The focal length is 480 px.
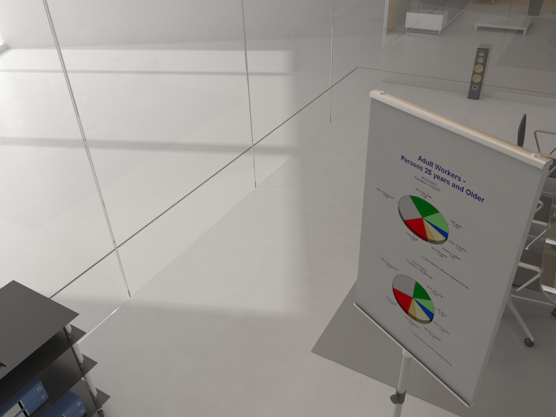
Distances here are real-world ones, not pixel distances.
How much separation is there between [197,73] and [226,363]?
224 cm

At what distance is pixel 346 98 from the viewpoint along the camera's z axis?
6.78 meters

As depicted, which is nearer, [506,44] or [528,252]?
[528,252]

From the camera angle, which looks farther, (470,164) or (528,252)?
(528,252)

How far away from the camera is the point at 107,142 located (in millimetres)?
3253

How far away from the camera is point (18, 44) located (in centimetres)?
255

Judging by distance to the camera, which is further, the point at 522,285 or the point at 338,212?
the point at 338,212

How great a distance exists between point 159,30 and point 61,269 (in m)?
1.77

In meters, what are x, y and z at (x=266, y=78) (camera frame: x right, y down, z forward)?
(-0.11, -1.30, 4.81)

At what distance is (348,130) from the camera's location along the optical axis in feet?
20.7

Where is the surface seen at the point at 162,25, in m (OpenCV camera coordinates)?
(-0.82, -1.30, 3.41)

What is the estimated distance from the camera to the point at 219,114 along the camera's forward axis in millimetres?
4275

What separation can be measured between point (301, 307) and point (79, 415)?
168 centimetres

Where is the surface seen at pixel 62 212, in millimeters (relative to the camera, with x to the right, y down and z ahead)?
(-1377, 23, 3079)

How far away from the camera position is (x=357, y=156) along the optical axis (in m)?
5.71

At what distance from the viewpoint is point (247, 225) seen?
4.64 meters

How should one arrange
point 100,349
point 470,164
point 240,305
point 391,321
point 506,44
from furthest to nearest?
point 506,44 → point 240,305 → point 100,349 → point 391,321 → point 470,164

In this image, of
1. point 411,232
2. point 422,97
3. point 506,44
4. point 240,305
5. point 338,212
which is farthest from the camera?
point 422,97

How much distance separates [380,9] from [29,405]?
663 cm

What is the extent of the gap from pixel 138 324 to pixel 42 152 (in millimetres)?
1478

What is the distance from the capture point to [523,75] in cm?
670

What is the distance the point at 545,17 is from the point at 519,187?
241 inches

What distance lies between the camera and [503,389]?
3058 millimetres
